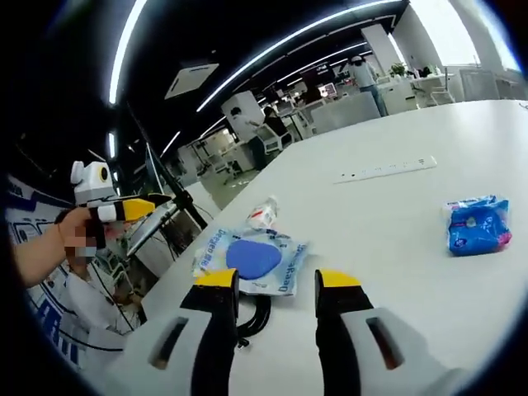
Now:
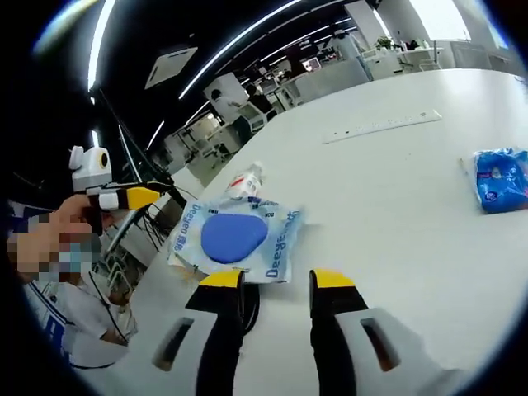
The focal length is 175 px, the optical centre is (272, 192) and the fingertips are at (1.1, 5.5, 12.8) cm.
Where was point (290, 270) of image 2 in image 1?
[296, 287]
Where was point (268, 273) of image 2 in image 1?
[280, 288]
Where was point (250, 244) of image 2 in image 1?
[266, 266]
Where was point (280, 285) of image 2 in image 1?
[288, 298]
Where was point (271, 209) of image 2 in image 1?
[284, 242]
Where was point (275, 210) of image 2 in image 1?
[288, 242]
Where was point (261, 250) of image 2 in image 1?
[276, 272]
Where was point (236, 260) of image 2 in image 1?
[255, 277]
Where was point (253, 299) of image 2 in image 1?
[265, 308]
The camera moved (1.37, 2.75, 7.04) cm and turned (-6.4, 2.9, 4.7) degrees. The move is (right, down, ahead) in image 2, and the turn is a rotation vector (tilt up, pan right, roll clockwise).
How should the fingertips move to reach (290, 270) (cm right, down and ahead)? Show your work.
In image 1: (296, 287)
Lens distortion: too large to triangulate
Depth ≈ 14.9 cm
Right of the camera ≈ 1.6 cm
Down from the camera ≈ 7.2 cm
Offset = (right, down, depth) - fingertips = (1.6, 7.2, 14.9) - (1.1, 5.5, 12.8) = (0.5, 1.7, 2.1) cm
Would closing now pinch that exact spot? no
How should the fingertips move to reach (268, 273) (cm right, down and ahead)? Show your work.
In image 1: (280, 288)
Lens distortion: too large to triangulate
Depth ≈ 16.0 cm
Right of the camera ≈ -0.4 cm
Down from the camera ≈ 8.0 cm
Offset = (right, down, depth) - fingertips = (-0.4, 8.0, 16.0) - (1.1, 5.5, 12.8) = (-1.5, 2.5, 3.2) cm
Would closing now pinch that exact spot? no
